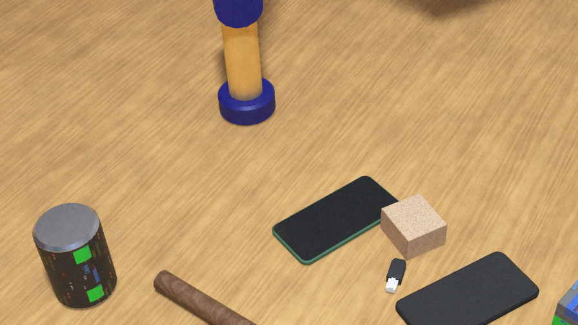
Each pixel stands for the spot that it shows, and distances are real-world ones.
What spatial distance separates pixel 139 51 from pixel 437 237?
2.020 ft

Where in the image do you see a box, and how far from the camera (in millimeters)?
(413, 226), 959 millimeters

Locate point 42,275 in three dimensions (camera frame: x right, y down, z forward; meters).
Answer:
(-0.301, 0.138, 0.978)

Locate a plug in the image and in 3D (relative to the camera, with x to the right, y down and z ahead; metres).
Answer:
(395,275), at (0.125, 0.132, 0.938)

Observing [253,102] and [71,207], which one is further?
[253,102]

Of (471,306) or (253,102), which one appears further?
(253,102)

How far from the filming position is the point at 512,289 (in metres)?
0.920

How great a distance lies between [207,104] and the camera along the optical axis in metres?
1.207

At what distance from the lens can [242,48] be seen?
3.582ft

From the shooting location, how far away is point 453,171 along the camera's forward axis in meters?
1.078

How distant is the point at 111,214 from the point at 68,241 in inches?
7.12

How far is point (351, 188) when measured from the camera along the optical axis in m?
1.051

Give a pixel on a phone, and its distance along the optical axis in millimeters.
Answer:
(333, 220), 1012 millimeters

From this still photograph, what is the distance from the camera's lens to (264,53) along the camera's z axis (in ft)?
4.254

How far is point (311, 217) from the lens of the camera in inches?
40.04

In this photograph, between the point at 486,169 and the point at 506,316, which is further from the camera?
the point at 486,169

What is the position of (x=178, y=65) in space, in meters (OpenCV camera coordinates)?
(-0.177, -0.156, 1.284)

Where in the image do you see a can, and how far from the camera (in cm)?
(75, 255), 87.3 cm

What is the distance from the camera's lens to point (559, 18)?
1.332m

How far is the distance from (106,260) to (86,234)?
0.058 meters

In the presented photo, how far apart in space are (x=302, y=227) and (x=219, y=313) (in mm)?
170
